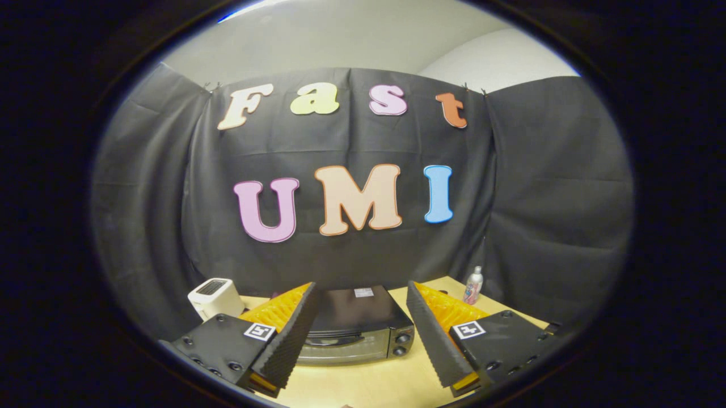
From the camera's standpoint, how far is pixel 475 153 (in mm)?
889

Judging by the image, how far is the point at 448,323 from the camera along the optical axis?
0.249 ft

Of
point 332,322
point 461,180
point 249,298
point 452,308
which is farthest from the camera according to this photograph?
point 461,180

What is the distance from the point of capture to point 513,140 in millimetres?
750

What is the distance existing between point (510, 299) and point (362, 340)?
39.62 inches

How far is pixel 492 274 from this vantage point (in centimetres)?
90.2

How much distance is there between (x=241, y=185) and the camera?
667 mm

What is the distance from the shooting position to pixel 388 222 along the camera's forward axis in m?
0.80

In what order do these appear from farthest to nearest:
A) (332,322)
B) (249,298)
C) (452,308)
(249,298) > (332,322) > (452,308)

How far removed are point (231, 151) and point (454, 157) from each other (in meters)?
1.11

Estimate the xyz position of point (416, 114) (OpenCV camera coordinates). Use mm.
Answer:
(250, -578, 817)

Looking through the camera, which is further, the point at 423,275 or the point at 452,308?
the point at 423,275

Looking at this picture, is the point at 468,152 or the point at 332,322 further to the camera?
the point at 468,152

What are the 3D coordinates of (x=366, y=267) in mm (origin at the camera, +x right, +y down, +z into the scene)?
(-7, 285, 796)

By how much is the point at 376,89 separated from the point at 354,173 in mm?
556

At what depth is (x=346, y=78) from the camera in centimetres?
73.0

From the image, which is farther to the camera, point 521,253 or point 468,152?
point 468,152

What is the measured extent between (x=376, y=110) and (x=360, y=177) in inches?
16.07

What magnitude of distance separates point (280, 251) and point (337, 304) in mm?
429

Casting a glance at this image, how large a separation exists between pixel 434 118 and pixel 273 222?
0.99m

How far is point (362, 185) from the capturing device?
2.530 feet

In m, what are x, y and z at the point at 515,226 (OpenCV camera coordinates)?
(0.807, 0.093, 0.775)

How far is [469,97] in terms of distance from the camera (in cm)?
87.5
